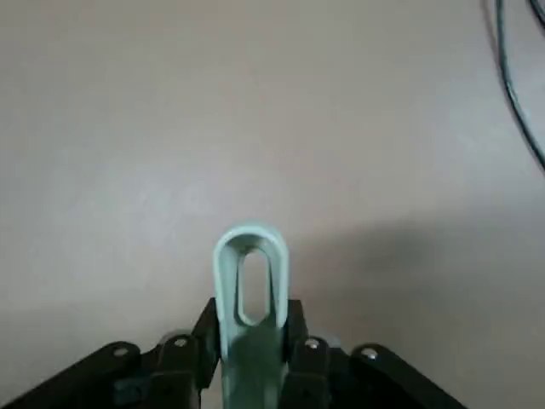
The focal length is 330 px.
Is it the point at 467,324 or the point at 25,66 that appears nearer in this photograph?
the point at 467,324

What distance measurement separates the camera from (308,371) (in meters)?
0.090

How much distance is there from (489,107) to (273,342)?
0.322m

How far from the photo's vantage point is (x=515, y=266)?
31.5cm

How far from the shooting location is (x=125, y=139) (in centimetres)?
33.8

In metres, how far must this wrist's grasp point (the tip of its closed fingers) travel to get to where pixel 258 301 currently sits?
0.168

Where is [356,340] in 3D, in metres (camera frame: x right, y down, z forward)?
(0.080, 0.127, 0.319)

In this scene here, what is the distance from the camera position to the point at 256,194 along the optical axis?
1.082ft

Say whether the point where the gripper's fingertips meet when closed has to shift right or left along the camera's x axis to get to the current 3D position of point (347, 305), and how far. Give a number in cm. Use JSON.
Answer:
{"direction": "right", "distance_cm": 7.9}

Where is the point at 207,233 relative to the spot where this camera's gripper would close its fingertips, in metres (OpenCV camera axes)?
(-0.058, -0.026, 0.174)

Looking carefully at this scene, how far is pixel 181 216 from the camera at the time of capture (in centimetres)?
33.2

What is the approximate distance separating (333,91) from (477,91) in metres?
0.142

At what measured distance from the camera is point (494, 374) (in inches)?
12.29

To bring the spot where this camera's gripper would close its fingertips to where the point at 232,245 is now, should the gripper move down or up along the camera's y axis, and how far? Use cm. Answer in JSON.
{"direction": "up", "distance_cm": 3.6}

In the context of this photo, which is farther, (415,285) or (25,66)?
(25,66)

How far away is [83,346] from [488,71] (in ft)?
1.609

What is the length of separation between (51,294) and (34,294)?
0.018 m

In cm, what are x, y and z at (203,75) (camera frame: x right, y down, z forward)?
(-7.3, -13.7, 33.8)

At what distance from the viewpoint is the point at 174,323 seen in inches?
12.90

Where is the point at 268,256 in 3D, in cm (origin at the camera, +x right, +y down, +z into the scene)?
(-0.2, 2.0, 14.0)

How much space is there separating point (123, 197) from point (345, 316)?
0.828ft

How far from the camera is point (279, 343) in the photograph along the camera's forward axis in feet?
0.446

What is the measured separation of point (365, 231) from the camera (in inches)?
12.73

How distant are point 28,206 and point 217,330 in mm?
313
